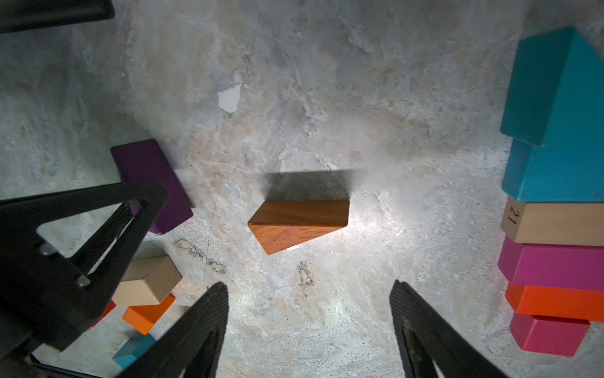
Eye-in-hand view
Sideways and up-down adjustment to point the claw at the red block at <548, 335>? Answer in a sentence. -> That's 6.0 inches right and 2.0 inches down.
What's the range from the camera to the red block at <548, 335>? Answer in a sentence. -> I'd estimate 5.3 inches.
